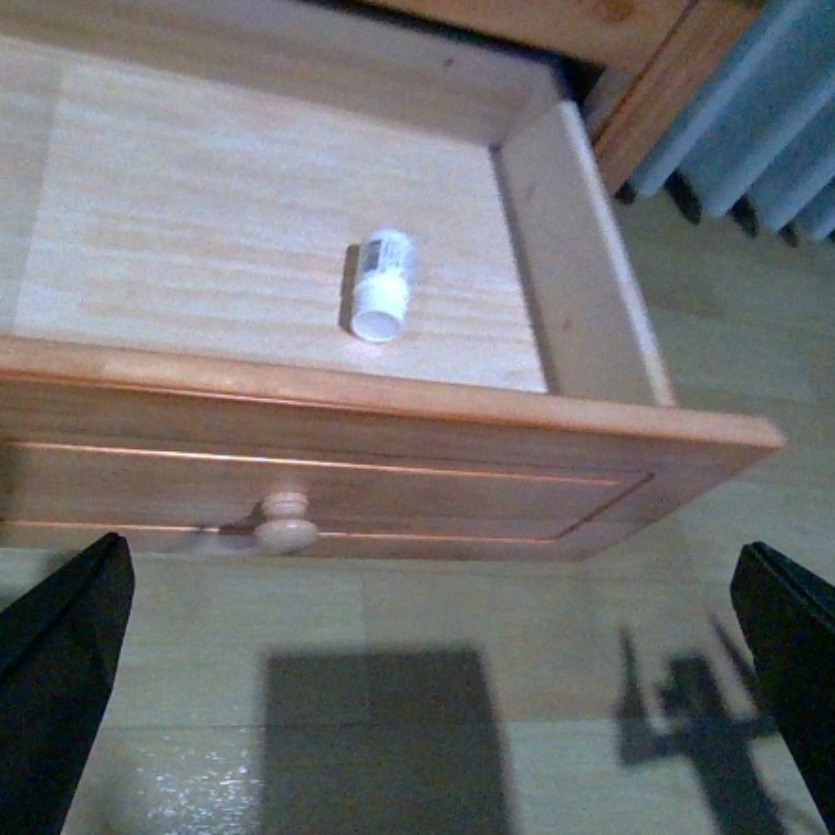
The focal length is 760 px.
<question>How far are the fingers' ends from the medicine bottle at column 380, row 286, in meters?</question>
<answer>Approx. 0.312 m.</answer>
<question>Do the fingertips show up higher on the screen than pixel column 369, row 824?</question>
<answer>Yes.</answer>
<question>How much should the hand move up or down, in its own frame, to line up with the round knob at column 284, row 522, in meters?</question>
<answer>Down: 0.127 m.</answer>
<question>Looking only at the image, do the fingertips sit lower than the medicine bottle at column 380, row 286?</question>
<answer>Yes.</answer>
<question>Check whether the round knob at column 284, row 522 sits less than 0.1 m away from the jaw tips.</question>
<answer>No.</answer>
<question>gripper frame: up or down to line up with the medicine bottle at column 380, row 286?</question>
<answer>Down.</answer>
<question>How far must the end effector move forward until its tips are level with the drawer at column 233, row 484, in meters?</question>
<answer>Approx. 0.159 m.</answer>
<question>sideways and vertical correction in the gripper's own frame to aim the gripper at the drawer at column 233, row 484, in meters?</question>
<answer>Left: 0.058 m and down: 0.100 m.</answer>
